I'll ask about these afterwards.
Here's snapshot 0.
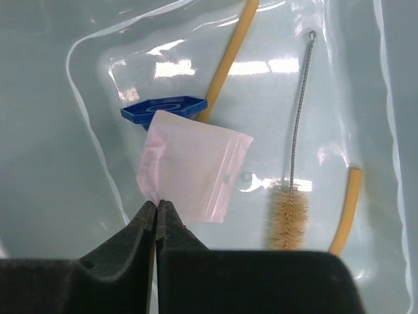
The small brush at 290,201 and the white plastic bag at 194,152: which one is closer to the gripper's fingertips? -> The white plastic bag
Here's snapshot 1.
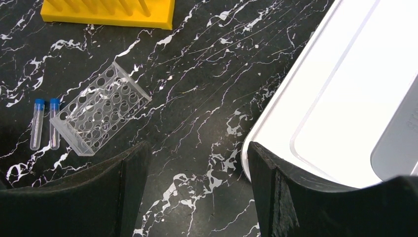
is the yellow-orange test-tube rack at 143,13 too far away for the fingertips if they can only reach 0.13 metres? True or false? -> True
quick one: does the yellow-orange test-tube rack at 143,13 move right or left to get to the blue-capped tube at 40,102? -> Left
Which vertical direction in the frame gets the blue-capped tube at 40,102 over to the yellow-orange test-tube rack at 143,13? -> Up
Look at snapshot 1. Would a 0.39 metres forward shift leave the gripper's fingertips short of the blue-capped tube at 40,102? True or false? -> False
